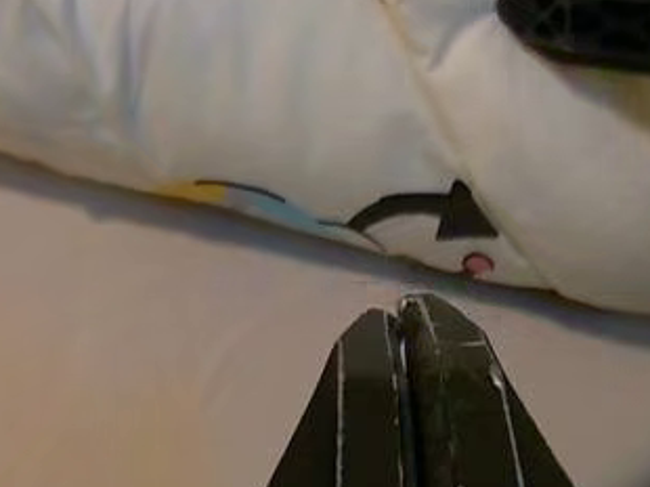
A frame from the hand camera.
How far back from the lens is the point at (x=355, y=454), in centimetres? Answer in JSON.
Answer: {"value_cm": 7.6}
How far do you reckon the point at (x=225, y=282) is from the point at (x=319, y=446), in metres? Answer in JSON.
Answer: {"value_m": 0.231}
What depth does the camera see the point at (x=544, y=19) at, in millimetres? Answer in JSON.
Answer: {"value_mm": 238}
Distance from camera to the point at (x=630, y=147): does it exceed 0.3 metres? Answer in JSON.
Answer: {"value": false}
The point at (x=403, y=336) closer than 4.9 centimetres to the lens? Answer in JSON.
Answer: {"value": false}
